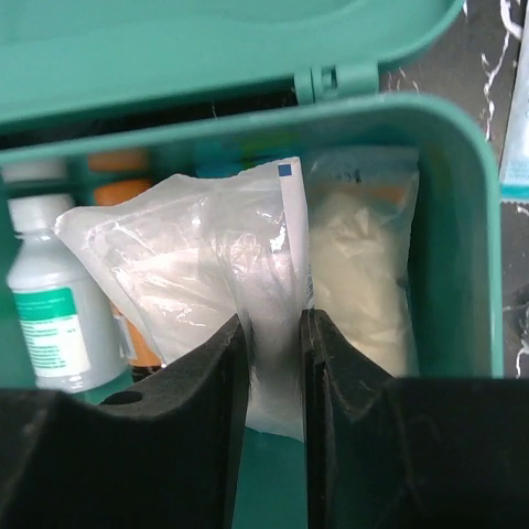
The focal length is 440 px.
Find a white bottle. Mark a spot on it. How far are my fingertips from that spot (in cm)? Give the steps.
Where the fingertips would meet: at (276, 317), depth ≈ 14.9 cm
White bottle: at (71, 333), depth ≈ 21.1 cm
Forward = object depth − fingertip depth = 21.1 − 14.9 = 6.2 cm
Right of the fingertips ≈ -10.4 cm
Down from the fingertips ≈ 1.5 cm
Distance = √(forward² + right² + down²) = √(6.2² + (-10.4)² + 1.5²) = 12.2 cm
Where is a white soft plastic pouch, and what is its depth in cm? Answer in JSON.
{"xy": [195, 252], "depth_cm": 14.3}
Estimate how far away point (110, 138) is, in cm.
10.8
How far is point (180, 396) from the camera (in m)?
0.073
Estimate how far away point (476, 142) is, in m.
0.100
